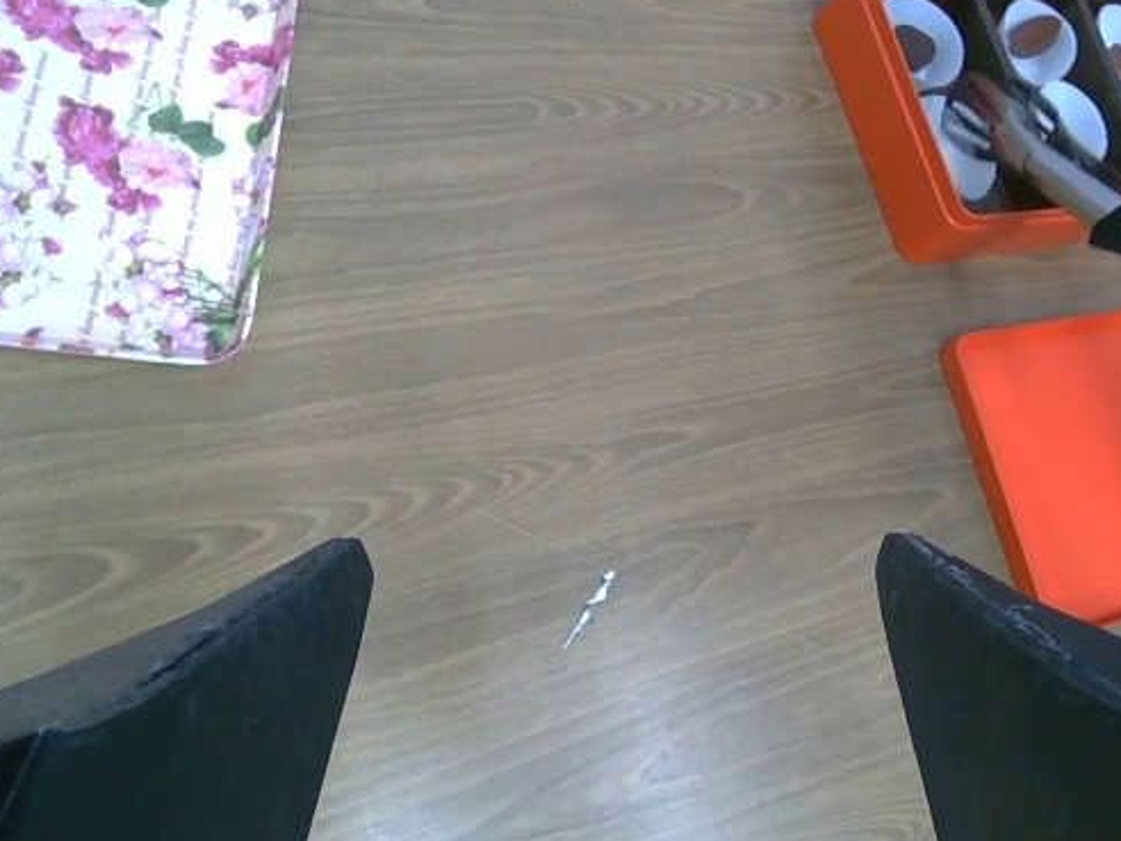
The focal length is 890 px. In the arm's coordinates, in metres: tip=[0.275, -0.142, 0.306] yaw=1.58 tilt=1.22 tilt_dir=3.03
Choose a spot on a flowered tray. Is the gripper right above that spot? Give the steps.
Flowered tray: at (92, 46)
Going straight down, the gripper lands at: (420, 679)
Offset right in the image: about -0.183 m
Offset up in the image: about 0.299 m
Image right, in the arm's axes = (cos(yaw), sin(yaw)) = (cos(1.58), sin(1.58)) = (-0.009, 1.000)
Image up, in the arm's axes = (-sin(yaw), cos(yaw)) = (-1.000, -0.009)
Move = offset right * image right + offset up * image up = -0.183 * (-0.009, 1.000) + 0.299 * (-1.000, -0.009) = (-0.297, -0.186) m
Goal = tip + move = (0.275, -0.142) + (-0.297, -0.186) = (-0.022, -0.328) m
Distance to move = sqrt((-0.297)^2 + (-0.186)^2) = 0.350 m
Lined up (within 0.02 m)? 0.350 >= 0.02, so no
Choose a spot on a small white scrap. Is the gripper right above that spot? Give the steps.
Small white scrap: at (600, 598)
Going straight down, the gripper lands at: (420, 679)
Offset right in the image: about 0.086 m
Offset up in the image: about 0.042 m
Image right, in the arm's axes = (cos(yaw), sin(yaw)) = (cos(1.58), sin(1.58)) = (-0.009, 1.000)
Image up, in the arm's axes = (-sin(yaw), cos(yaw)) = (-1.000, -0.009)
Move = offset right * image right + offset up * image up = 0.086 * (-0.009, 1.000) + 0.042 * (-1.000, -0.009) = (-0.043, 0.086) m
Goal = tip + move = (0.275, -0.142) + (-0.043, 0.086) = (0.232, -0.056) m
Distance to move = sqrt((-0.043)^2 + 0.086^2) = 0.096 m
Lined up (within 0.02 m)? 0.096 >= 0.02, so no
